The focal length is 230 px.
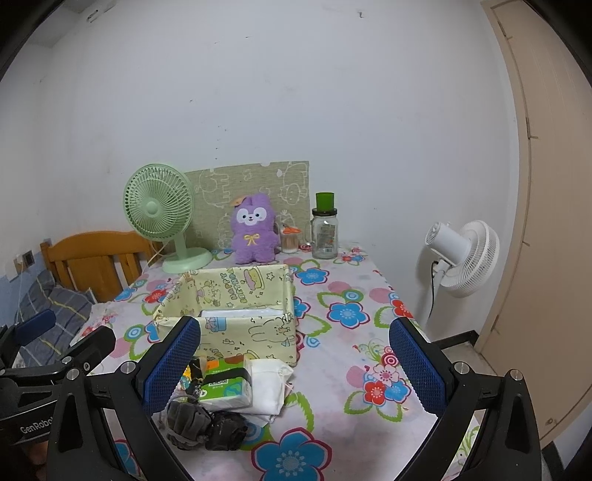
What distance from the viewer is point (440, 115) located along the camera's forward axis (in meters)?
0.614

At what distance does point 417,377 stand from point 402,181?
77.9cm

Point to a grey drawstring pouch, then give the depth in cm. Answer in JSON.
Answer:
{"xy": [185, 418], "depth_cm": 16.8}

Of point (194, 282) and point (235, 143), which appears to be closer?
point (194, 282)

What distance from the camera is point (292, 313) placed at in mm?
271

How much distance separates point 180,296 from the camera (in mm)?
347

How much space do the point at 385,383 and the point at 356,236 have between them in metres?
0.582

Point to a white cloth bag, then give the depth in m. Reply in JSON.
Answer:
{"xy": [268, 387], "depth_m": 0.227}

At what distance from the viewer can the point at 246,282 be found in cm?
40.3

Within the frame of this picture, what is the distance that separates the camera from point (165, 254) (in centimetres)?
76.2

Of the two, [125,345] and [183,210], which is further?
[183,210]

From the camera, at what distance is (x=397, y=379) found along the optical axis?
0.846 feet

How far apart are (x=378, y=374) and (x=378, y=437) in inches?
3.94

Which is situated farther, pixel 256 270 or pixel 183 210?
pixel 183 210

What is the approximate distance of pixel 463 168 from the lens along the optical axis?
2.254 feet

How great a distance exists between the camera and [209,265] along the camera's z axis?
0.661 metres

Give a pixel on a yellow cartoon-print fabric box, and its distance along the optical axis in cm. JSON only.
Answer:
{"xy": [237, 333], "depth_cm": 26.7}

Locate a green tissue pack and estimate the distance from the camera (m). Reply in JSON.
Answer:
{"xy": [226, 385], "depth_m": 0.207}

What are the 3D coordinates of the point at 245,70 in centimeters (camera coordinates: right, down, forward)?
(-15.8, -59.9, 55.7)

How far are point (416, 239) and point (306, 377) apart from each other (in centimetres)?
71.8

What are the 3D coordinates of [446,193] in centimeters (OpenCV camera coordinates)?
(59.2, -23.3, 72.6)
